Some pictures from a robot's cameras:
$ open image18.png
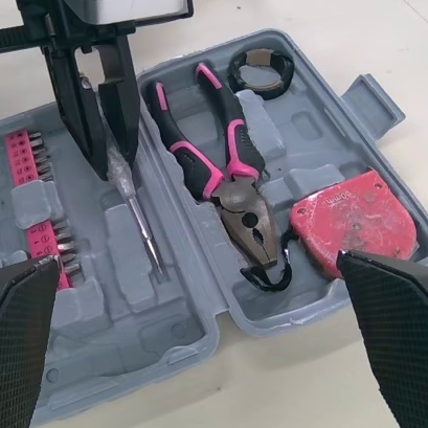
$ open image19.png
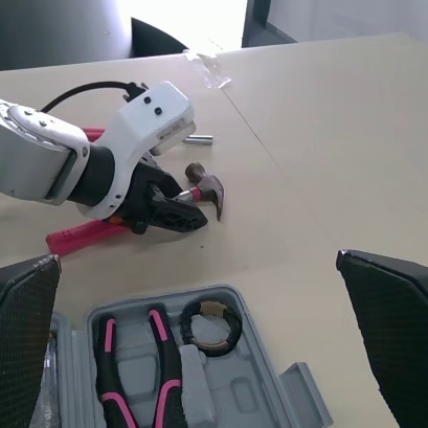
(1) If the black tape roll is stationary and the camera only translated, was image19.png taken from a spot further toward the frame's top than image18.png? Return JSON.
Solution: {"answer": "yes"}
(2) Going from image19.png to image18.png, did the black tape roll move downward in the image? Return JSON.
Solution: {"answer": "no"}
